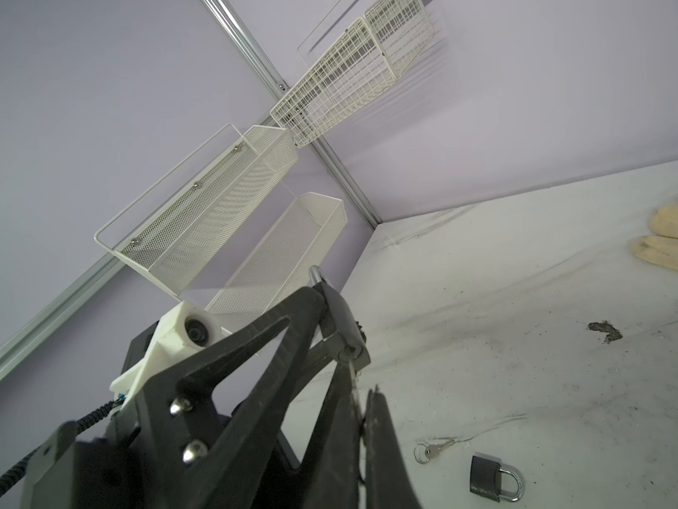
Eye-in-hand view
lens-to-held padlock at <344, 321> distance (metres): 0.125
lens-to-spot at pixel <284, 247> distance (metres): 0.663
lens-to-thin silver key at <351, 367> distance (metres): 0.129
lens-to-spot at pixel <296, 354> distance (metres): 0.109
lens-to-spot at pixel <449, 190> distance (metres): 0.659
